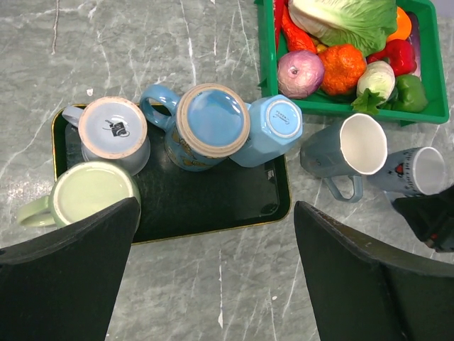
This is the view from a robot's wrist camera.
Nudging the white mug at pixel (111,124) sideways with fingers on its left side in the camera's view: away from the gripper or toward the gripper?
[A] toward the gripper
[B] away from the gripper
[A]
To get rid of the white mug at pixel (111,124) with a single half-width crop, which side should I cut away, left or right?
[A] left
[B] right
[A]
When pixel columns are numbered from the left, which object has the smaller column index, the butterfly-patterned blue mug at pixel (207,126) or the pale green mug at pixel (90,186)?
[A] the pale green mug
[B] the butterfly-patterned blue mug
[A]
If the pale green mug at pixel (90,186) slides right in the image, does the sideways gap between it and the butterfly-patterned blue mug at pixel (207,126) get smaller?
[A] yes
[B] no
[A]
